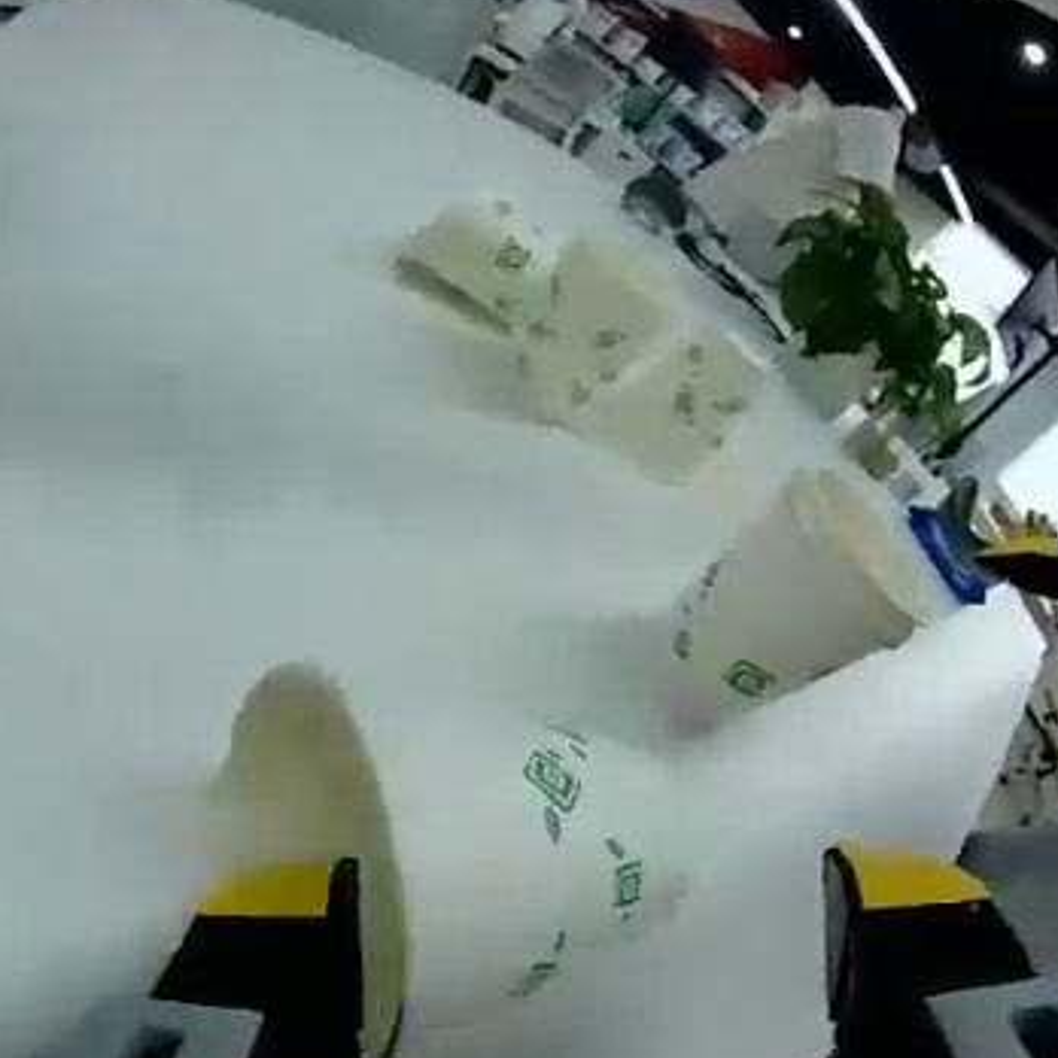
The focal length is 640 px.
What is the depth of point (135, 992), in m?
0.081
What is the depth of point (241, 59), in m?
0.407
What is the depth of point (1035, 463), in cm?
458.2
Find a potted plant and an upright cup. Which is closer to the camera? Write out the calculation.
Potted plant: pixel (877, 305), depth ~ 75.5 cm
Upright cup: pixel (785, 609), depth ~ 20.9 cm
Depths: 20.9 < 75.5
Answer: upright cup
